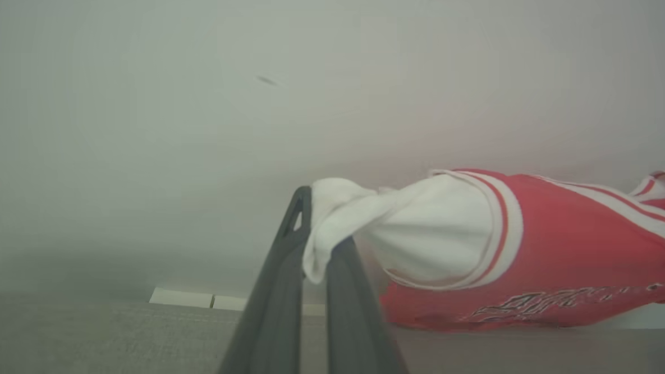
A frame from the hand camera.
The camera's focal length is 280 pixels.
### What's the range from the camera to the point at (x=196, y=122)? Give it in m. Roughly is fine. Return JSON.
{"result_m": 0.26}

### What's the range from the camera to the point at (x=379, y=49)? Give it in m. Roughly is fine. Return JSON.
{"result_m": 0.22}

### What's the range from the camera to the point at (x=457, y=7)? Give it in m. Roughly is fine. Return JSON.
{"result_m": 0.20}

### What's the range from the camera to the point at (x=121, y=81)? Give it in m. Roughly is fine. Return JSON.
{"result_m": 0.23}

